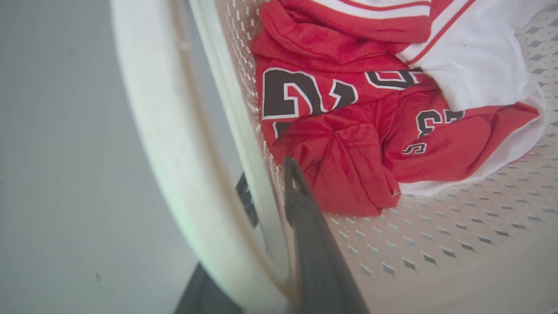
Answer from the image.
deeper of point <45, 133> and point <88, 213> ... Point <45, 133>.
deeper object, point <457, 104> vs point <86, 250> ... Point <86, 250>.
point <459, 137> camera range ... 21.5 centimetres.
point <491, 106> depth ... 21.9 centimetres.
point <454, 90> camera depth ... 21.1 centimetres.
